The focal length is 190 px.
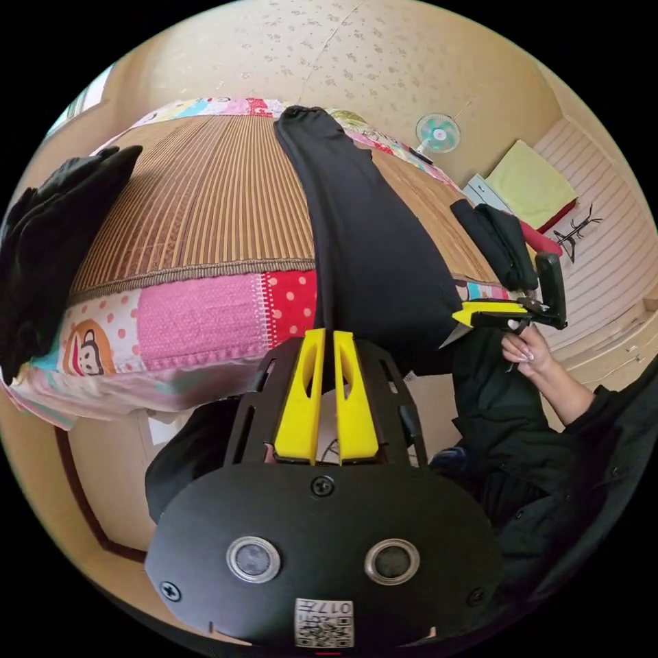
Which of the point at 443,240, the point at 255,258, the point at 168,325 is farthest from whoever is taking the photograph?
the point at 443,240

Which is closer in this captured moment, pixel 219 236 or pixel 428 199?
pixel 219 236

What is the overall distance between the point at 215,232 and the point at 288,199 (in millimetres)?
110

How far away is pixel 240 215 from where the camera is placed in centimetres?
17.7

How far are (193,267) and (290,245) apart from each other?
97mm

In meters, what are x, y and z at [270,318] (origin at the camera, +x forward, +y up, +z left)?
(0.155, 0.015, 0.052)

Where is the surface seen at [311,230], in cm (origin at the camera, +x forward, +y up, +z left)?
(20.1, 12.2, 2.4)

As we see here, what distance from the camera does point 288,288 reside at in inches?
6.56

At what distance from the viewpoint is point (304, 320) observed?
0.544ft

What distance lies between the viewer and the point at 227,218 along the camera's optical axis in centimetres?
17.2

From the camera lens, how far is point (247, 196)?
193 mm

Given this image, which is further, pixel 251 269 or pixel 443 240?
pixel 443 240

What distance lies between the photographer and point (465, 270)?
36.7 centimetres

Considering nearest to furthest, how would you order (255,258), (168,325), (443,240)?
(168,325) < (255,258) < (443,240)

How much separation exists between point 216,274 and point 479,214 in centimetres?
80.0

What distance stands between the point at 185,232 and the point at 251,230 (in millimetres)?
72

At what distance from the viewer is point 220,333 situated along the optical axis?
0.452ft

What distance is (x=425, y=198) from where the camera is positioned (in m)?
0.48

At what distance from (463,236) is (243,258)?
63.9cm

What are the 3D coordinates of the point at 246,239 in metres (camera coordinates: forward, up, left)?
(0.168, 0.098, 0.087)

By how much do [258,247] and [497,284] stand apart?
2.023 ft

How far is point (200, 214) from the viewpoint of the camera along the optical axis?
0.16m

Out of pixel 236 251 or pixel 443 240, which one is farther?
pixel 443 240
